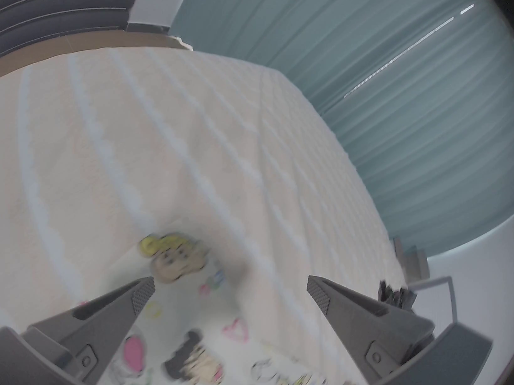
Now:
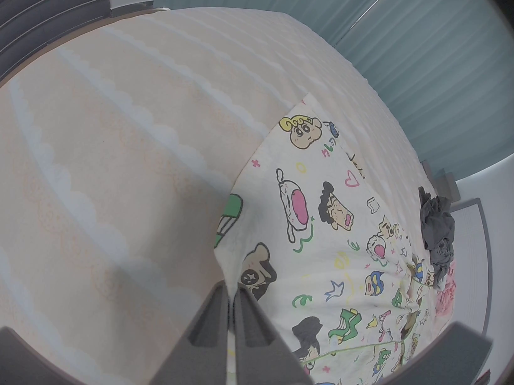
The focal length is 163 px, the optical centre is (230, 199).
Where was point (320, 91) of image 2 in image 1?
[245, 185]
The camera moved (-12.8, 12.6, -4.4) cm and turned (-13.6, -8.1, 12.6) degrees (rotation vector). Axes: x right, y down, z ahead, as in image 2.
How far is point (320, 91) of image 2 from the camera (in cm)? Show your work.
Match in image 1: (245, 185)
Lens distortion: too large to triangulate
Depth by eye ~ 24.3 cm
